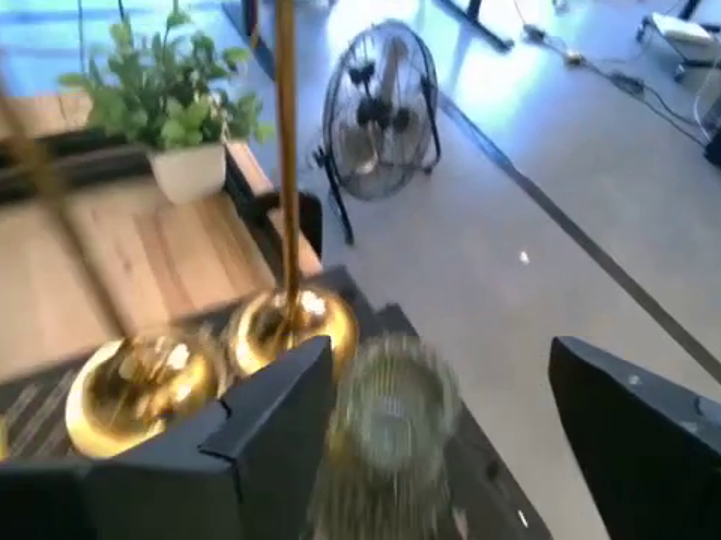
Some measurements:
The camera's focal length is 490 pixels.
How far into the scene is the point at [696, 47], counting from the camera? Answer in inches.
106.8 inches.
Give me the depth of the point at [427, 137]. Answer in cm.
174.9 centimeters.
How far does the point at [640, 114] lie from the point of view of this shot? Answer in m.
2.413 meters.
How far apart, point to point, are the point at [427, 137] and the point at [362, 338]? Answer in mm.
1588 millimeters.
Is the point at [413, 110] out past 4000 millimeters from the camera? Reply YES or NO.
NO.
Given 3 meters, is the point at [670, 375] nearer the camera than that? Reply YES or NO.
YES.
